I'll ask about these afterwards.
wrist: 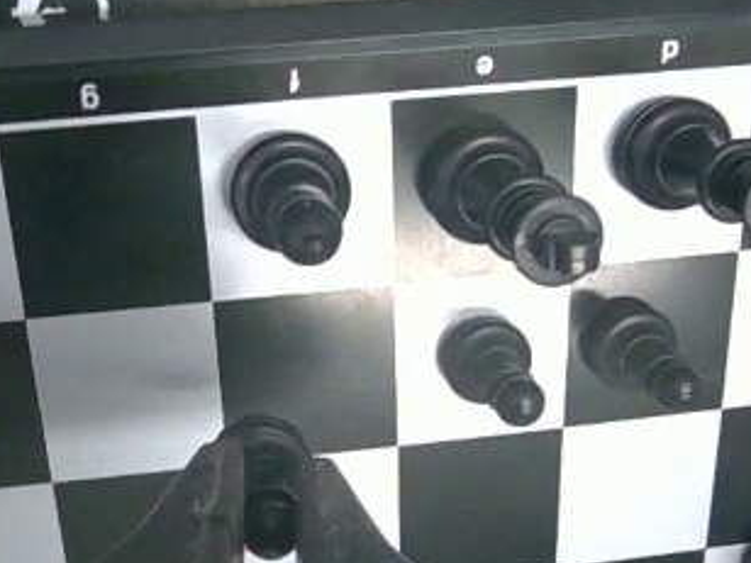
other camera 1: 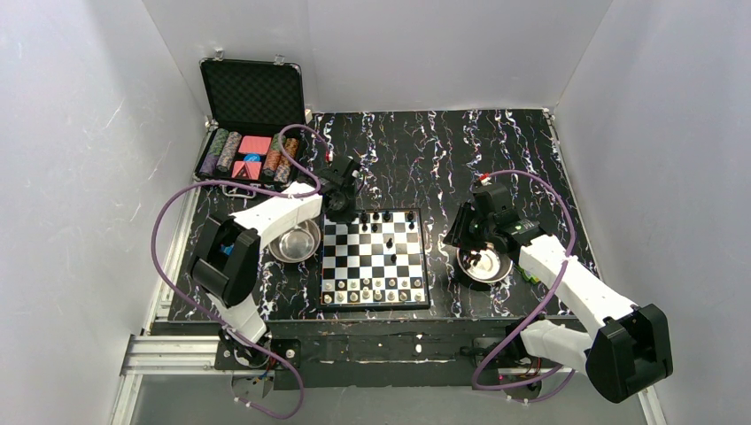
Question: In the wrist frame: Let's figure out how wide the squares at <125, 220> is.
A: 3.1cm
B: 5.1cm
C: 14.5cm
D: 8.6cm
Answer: A: 3.1cm

